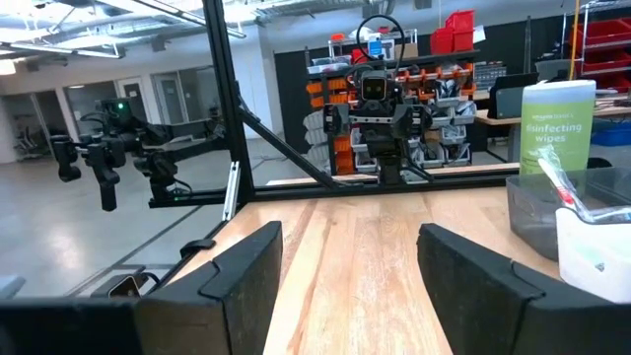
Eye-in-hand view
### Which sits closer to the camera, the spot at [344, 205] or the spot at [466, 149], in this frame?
spot at [344, 205]

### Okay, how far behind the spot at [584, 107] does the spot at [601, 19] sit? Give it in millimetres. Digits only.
2986

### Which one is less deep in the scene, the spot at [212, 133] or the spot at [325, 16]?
spot at [212, 133]

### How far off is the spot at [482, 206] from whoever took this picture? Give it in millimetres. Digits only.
616

